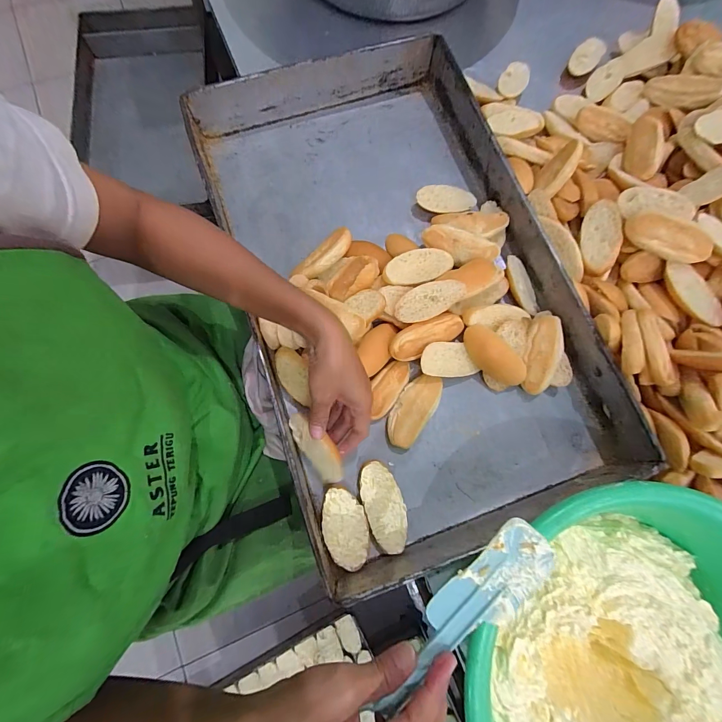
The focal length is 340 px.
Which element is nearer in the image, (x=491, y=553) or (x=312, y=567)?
(x=491, y=553)

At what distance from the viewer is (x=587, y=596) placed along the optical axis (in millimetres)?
295

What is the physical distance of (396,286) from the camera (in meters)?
0.418

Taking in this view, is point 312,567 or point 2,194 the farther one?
point 312,567

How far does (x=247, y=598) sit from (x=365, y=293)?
0.389 m

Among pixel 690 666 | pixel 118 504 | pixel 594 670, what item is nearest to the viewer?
pixel 118 504

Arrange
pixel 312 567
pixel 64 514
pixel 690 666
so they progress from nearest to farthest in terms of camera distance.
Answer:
pixel 64 514 → pixel 690 666 → pixel 312 567

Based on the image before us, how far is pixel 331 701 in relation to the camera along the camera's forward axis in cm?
20.2

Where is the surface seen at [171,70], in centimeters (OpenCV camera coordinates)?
(-61.7, -94.6, 111.0)

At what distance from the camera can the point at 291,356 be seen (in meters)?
0.398

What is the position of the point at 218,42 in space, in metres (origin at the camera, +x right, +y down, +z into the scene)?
(-0.453, -1.014, 1.087)

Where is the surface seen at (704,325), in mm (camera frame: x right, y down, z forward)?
(392, -41, 390)

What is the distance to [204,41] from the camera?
1083mm

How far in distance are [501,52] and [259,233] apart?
1.659ft

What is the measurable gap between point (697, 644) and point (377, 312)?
0.415 meters

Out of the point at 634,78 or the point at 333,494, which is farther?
the point at 634,78

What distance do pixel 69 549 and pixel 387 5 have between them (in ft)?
2.475

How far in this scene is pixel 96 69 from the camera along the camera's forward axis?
1078 millimetres

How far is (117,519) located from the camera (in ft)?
0.622

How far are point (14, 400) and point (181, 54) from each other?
1.452 metres

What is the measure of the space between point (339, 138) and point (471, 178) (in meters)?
0.204

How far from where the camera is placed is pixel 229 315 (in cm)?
45.0

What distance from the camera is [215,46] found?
109.8 cm
